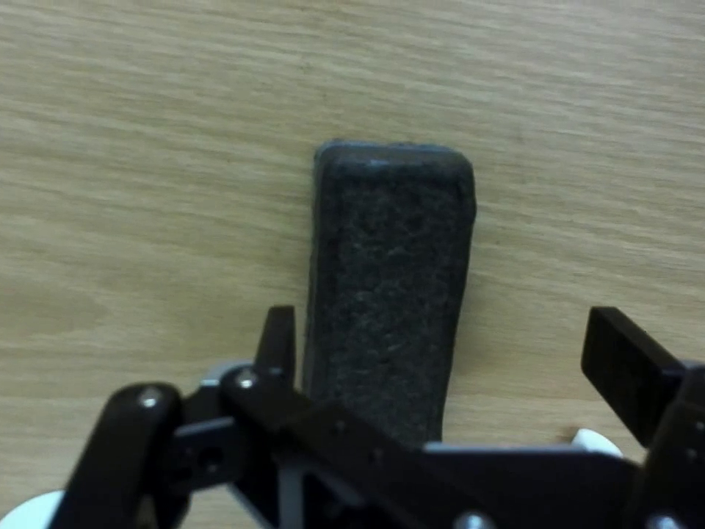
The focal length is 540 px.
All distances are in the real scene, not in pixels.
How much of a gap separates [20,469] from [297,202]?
159 mm

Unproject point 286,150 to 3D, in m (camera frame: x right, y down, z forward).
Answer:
(-0.022, -0.038, 0.180)

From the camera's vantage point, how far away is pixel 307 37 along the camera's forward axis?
0.552ft

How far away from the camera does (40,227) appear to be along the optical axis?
0.599 ft

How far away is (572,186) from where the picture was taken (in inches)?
7.55

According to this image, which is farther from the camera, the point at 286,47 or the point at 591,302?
the point at 591,302

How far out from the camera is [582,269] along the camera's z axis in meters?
0.203

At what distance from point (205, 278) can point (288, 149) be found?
0.055m

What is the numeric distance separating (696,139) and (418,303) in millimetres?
112

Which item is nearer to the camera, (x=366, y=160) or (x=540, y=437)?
(x=366, y=160)

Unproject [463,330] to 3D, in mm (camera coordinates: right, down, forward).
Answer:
(42, 26, 208)

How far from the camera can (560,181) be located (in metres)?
0.191

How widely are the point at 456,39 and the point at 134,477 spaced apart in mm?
153

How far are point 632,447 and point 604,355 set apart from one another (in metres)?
0.108

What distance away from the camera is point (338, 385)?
7.31 inches

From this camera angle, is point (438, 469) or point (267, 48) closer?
point (438, 469)

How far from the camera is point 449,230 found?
17.0 centimetres

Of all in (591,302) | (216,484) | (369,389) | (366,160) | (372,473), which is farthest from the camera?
(591,302)

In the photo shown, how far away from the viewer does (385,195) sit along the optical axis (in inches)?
6.46

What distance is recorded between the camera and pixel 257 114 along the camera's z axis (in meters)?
0.175

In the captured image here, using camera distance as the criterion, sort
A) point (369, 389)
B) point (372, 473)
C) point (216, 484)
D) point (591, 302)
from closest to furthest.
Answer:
1. point (372, 473)
2. point (216, 484)
3. point (369, 389)
4. point (591, 302)

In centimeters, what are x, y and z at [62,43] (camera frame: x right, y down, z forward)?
(-8.9, -6.8, 16.3)

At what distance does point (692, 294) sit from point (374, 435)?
0.173 m
